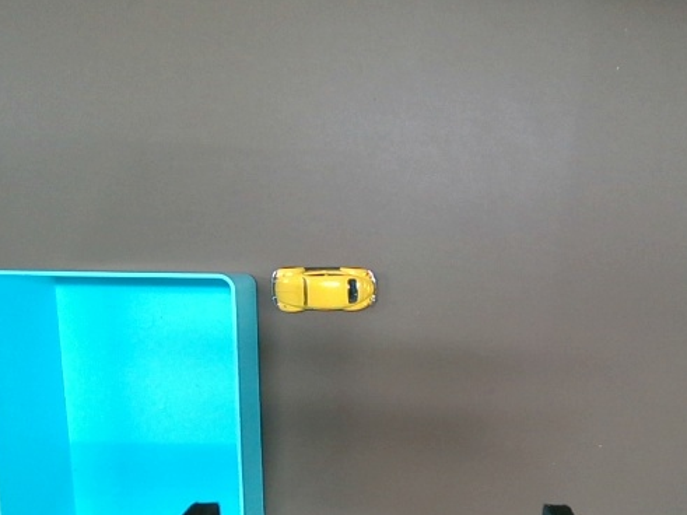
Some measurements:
Width-wise, the yellow beetle car at <300, 290> comes in at 0.044 meters.
The photo places the yellow beetle car at <300, 290> at a depth of 0.570 meters.
The actual length of the yellow beetle car at <300, 290> is close to 0.110 meters.
The distance from the camera to the turquoise bin at <121, 375> is 0.607 meters.
